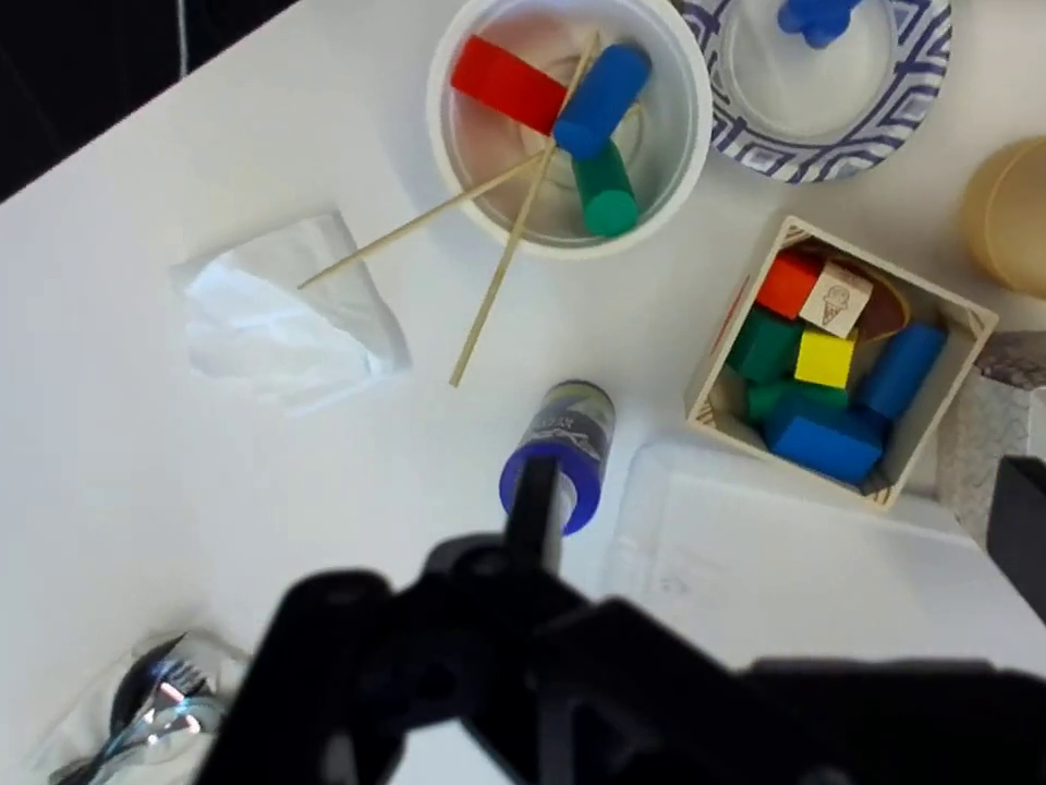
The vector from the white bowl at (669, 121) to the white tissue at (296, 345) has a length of 27 centimetres.
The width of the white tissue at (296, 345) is 13 centimetres.
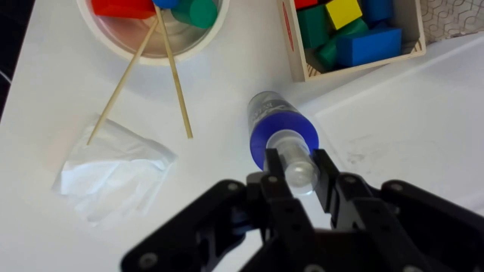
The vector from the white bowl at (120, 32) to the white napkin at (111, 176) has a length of 17 centimetres.
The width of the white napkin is 11 centimetres.
